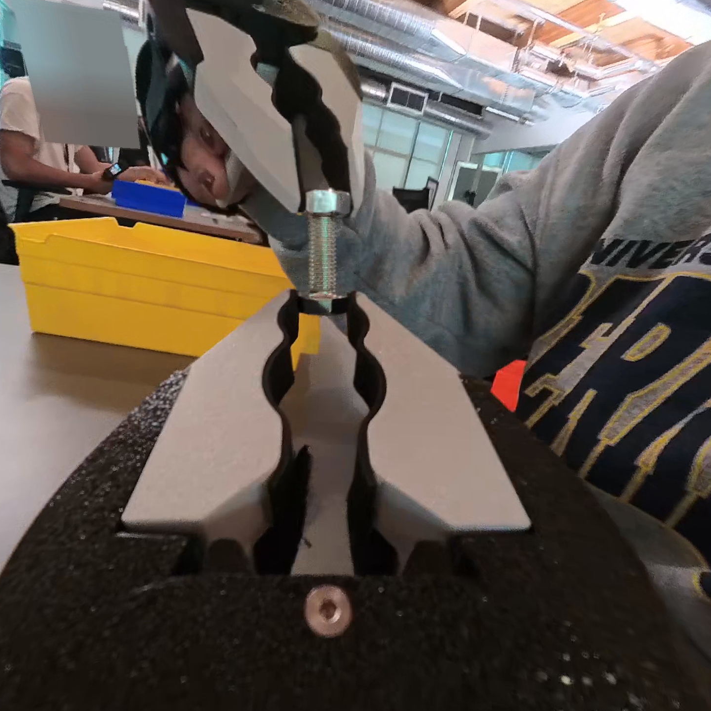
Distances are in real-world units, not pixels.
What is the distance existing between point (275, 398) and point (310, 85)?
13.7cm

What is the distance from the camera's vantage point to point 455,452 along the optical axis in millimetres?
78

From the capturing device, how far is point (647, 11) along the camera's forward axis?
2.896 metres

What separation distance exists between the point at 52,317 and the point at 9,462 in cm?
20.2

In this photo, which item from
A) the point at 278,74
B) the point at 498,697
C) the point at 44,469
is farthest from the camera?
the point at 44,469

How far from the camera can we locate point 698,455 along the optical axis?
22.8cm

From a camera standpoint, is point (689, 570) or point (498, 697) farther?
point (689, 570)

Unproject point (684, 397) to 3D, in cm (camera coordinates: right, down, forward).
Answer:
(18.1, 2.2, 24.0)

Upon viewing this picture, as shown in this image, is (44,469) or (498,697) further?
(44,469)

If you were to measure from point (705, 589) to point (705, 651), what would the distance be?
33 mm

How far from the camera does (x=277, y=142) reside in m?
0.125

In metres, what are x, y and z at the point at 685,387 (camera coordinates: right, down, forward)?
(0.183, 0.017, 0.241)

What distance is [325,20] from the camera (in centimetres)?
421.6

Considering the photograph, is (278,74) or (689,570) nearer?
(278,74)

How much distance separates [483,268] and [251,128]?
27.1 cm

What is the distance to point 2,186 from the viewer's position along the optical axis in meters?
1.517

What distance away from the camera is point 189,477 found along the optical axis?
2.72 inches

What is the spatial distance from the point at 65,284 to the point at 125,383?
12.1cm

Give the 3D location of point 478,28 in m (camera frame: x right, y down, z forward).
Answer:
(1.408, -3.852, 4.587)

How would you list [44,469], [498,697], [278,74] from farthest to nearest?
[44,469], [278,74], [498,697]

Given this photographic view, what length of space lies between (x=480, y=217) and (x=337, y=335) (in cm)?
29.0

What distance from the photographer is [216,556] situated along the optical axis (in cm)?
5.8

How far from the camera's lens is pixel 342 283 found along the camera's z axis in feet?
1.044
